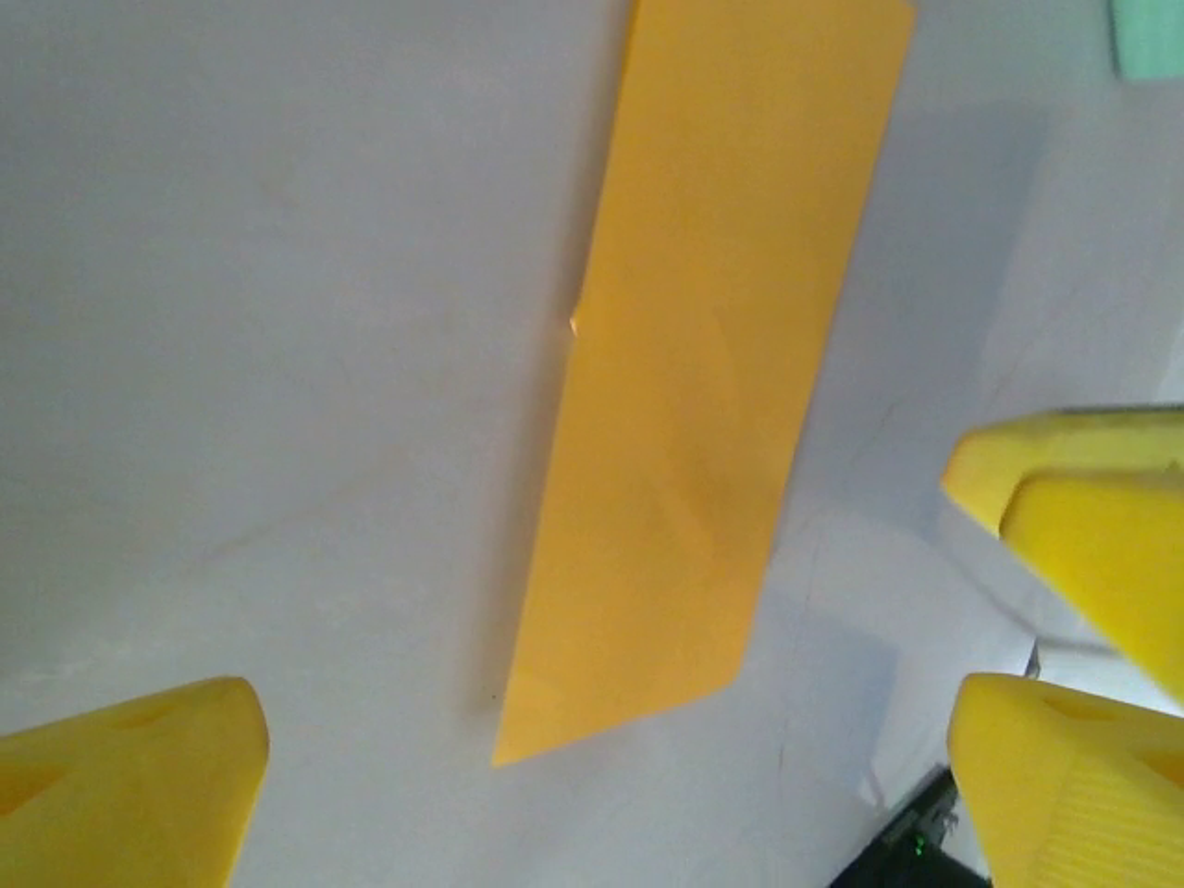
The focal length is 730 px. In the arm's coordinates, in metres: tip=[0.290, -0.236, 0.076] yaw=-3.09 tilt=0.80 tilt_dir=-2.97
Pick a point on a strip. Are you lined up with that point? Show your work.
Strip: pixel (702, 370)
Going straight down, the gripper lands at: (374, 557)
Gap right in the picture ~ 0.092 m
Gap up in the picture ~ 0.017 m
Picture right, in the arm's axes = (cos(yaw), sin(yaw)) = (cos(-3.09), sin(-3.09)) = (-0.999, -0.052)
Picture up, in the arm's axes = (-sin(yaw), cos(yaw)) = (0.052, -0.999)
Move = gap right * picture right + gap up * picture up = 0.092 * (-0.999, -0.052) + 0.017 * (0.052, -0.999) = (-0.091, -0.022) m
New position = tip + move = (0.290, -0.236) + (-0.091, -0.022) = (0.199, -0.258) m
Distance to move = sqrt((-0.091)**2 + (-0.022)**2) = 0.094 m
Lined up (within 0.02 m)? 0.094 >= 0.02, so no
